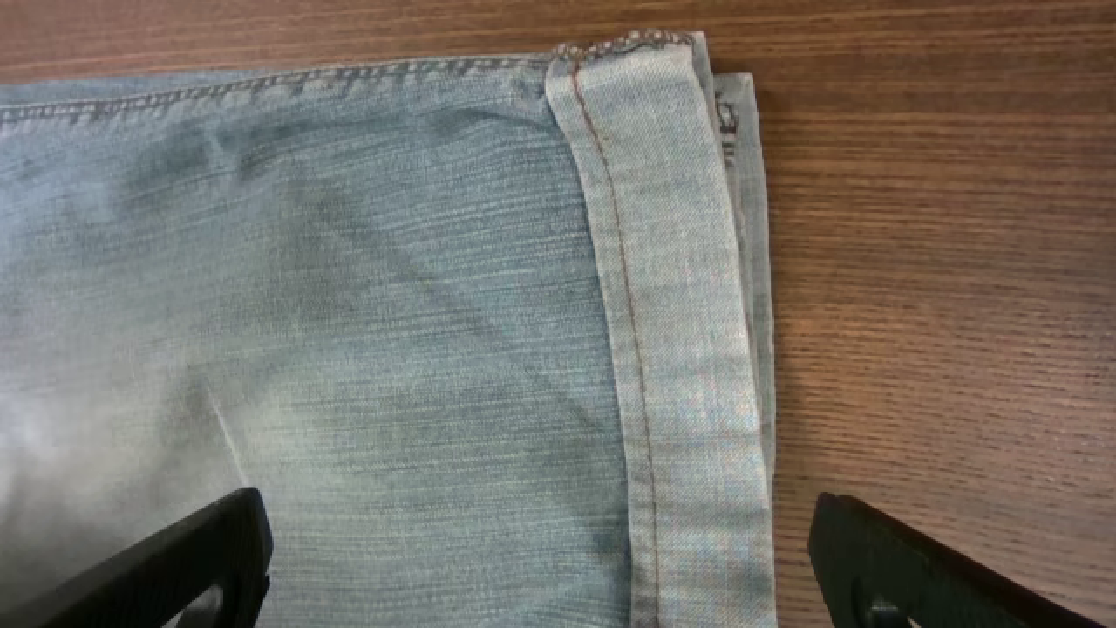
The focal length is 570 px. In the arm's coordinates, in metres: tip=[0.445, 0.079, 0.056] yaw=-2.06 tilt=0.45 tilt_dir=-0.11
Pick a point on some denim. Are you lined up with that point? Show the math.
Denim: at (386, 281)
Spot straight below the gripper: (594, 435)
Offset right in the image ≈ -0.063 m
Offset up in the image ≈ 0.044 m
Image right, in the arm's axes = (cos(yaw), sin(yaw)) = (cos(-2.06), sin(-2.06)) = (-0.470, -0.883)
Image up, in the arm's axes = (-sin(yaw), cos(yaw)) = (0.883, -0.470)
Move = offset right × image right + offset up × image up = -0.063 × (-0.470, -0.883) + 0.044 × (0.883, -0.470) = (0.068, 0.035) m
Target = tip + move = (0.445, 0.079) + (0.068, 0.035) = (0.513, 0.114) m
Length of the move = √(0.068² + 0.035²) = 0.076 m
Lined up (within 0.02 m)? 0.076 ≥ 0.02, so no
